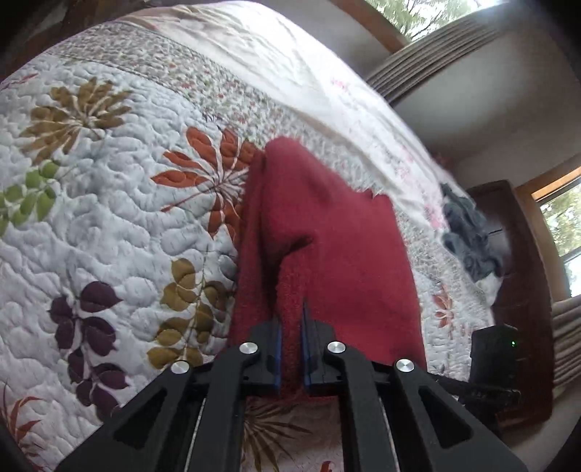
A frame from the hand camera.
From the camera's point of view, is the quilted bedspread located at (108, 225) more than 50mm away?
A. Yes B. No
A.
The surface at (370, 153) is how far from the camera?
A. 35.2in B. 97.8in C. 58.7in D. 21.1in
D.
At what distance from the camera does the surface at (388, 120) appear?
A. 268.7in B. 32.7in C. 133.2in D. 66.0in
B.
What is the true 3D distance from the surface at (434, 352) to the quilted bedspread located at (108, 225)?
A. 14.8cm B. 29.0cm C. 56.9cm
C.
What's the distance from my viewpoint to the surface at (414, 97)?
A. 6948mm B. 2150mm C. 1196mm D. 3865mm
C.
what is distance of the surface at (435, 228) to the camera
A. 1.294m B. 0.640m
B.
